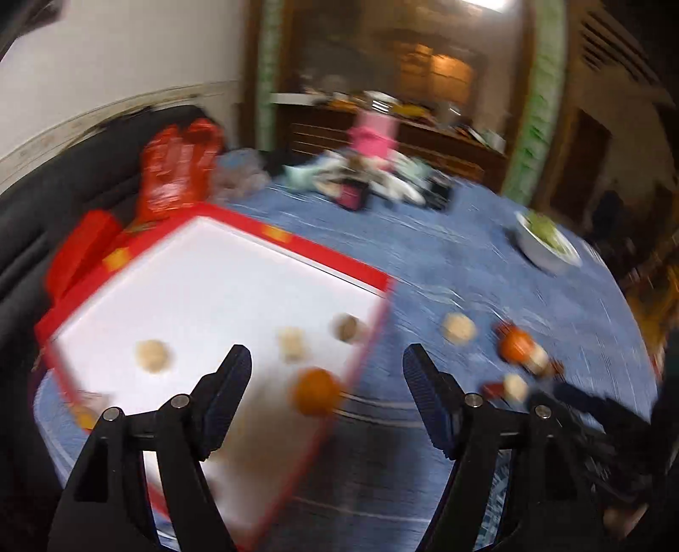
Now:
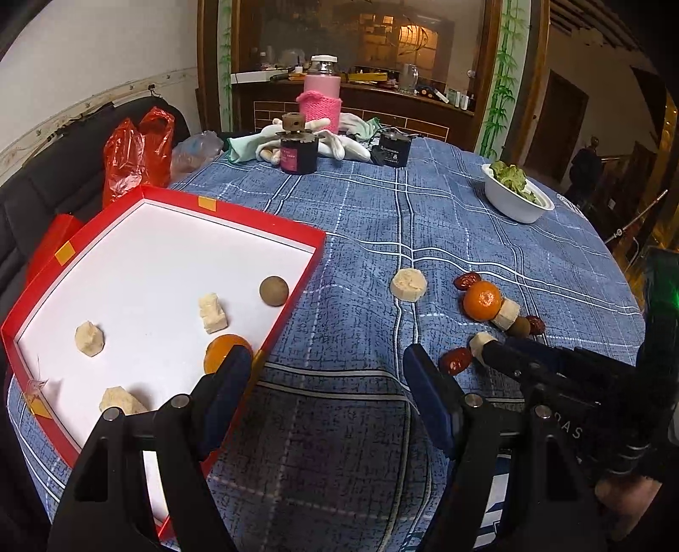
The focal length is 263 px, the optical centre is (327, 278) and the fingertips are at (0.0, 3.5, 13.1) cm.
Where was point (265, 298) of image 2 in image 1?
[339, 335]
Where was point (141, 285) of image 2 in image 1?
[209, 307]
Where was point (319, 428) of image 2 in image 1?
[387, 451]
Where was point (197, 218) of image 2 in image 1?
[262, 245]
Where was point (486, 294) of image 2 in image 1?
[520, 340]
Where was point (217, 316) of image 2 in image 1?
[298, 348]
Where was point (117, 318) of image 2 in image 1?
[184, 336]
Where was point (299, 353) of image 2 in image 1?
[369, 386]
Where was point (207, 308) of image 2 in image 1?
[286, 339]
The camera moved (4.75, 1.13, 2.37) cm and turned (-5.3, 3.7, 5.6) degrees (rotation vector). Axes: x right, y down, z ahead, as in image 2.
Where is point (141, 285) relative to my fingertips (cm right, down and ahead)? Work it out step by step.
In image 1: (209, 307)
Lens distortion: too large to triangulate
Depth ≈ 19.3 cm
Right of the camera ≈ -16.6 cm
Down from the camera ≈ 0.6 cm
Offset = (right, down, depth) - fingertips = (-16.6, 0.6, 19.3) - (0.0, 3.5, 13.1) = (-16.6, -2.9, 6.2) cm
Would the fingertips close on that exact spot? no
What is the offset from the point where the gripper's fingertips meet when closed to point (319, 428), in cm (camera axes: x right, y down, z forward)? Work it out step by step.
In image 1: (387, 451)
Lens distortion: too large to triangulate
Depth ≈ 14.0 cm
Right of the camera ≈ -0.4 cm
Down from the camera ≈ 9.1 cm
Offset = (right, down, depth) - fingertips = (-0.4, 9.1, 14.0) - (0.0, 3.5, 13.1) = (-0.4, 5.6, 0.9) cm
Would the fingertips close on that exact spot? no
